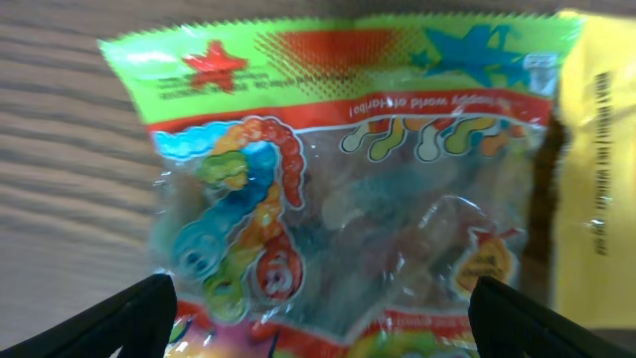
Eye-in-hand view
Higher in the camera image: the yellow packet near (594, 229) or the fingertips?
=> The yellow packet near (594, 229)
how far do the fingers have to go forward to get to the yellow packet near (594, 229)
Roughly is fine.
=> Approx. 2 centimeters
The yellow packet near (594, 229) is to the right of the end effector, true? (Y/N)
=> Y
